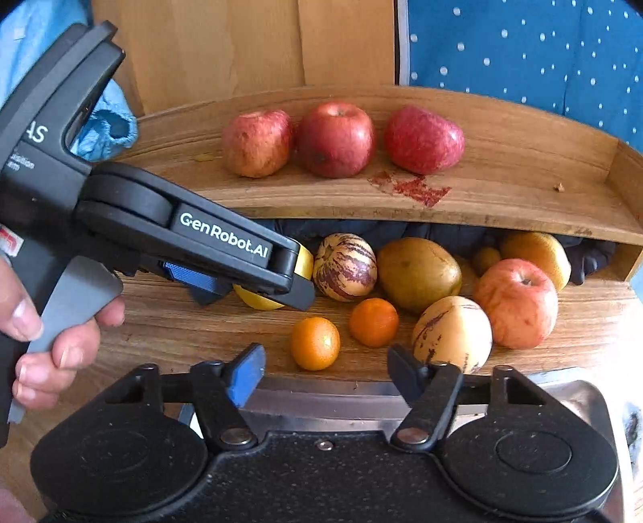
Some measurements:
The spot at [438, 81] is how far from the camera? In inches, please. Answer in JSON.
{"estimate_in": 9.0}
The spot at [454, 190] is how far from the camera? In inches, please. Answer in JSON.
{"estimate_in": 8.7}
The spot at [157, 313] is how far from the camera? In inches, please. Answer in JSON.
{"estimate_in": 9.8}
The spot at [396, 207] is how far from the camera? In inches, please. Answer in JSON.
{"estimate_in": 8.3}
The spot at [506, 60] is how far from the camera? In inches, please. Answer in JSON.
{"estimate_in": 7.4}
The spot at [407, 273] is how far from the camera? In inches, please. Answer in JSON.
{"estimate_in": 7.7}
